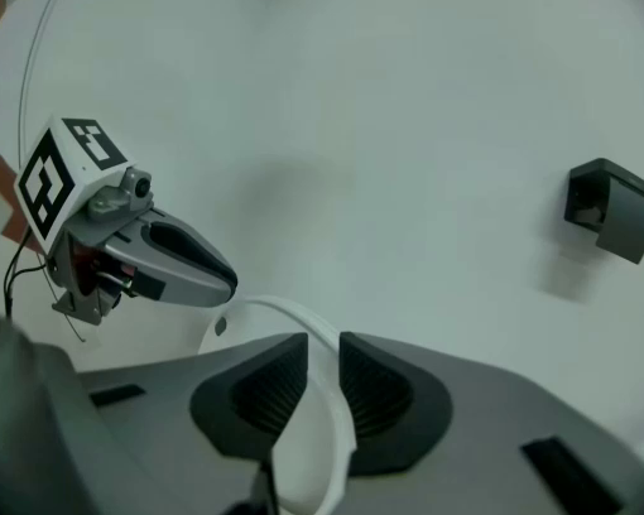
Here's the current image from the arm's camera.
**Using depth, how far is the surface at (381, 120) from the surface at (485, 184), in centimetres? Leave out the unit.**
25.4

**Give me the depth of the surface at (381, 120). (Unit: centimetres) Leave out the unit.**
34.9

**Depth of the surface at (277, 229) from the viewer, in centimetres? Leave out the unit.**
56.1

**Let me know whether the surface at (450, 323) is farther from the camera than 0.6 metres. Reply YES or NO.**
NO

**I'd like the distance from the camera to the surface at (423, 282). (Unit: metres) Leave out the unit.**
0.377

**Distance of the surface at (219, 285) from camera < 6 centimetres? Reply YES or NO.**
NO

